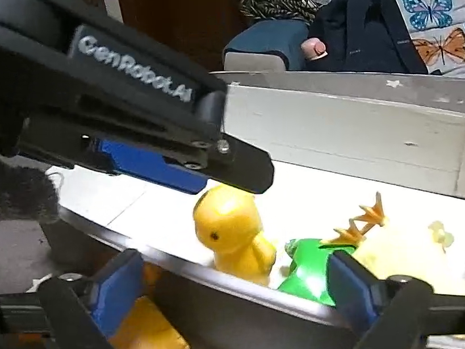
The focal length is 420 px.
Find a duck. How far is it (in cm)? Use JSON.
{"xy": [232, 231], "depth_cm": 20.5}
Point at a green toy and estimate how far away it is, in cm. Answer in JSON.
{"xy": [306, 268], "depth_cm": 21.2}
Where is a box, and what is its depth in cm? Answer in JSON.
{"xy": [348, 120], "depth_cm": 31.9}
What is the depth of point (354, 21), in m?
1.201
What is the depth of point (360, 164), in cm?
33.1
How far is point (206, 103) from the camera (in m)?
0.118
